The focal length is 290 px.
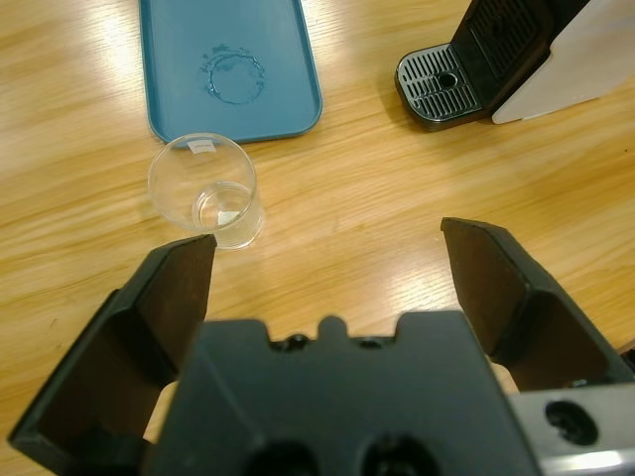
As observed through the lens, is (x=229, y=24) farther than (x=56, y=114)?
Yes

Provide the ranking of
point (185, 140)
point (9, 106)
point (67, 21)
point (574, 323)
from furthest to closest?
point (67, 21)
point (9, 106)
point (185, 140)
point (574, 323)

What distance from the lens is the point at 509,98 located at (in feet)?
0.94

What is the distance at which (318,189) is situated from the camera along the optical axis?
29.8cm

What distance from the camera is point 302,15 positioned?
0.32 meters

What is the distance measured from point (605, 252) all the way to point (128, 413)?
43.6 cm

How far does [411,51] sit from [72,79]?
1.189 ft

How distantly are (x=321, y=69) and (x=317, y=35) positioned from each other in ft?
0.14

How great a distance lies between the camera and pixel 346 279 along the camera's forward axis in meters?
0.28

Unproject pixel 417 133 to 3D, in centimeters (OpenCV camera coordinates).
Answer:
(10.1, -13.4, 31.9)

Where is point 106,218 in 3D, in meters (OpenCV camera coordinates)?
(-0.202, -0.036, 0.272)

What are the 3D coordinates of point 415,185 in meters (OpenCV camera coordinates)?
(0.095, -0.075, 0.309)

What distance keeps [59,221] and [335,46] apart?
0.33 meters

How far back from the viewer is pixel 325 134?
0.31 m

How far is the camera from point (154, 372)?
8.3 cm

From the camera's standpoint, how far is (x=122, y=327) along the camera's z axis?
0.07 metres

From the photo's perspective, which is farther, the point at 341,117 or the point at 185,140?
the point at 341,117

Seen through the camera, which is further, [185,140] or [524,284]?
[185,140]

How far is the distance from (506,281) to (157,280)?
0.10m

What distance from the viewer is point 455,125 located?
32.1 centimetres

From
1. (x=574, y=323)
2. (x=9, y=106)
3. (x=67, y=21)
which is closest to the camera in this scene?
(x=574, y=323)

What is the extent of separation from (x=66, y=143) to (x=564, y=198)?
1.699 ft

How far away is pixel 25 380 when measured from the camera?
0.797ft
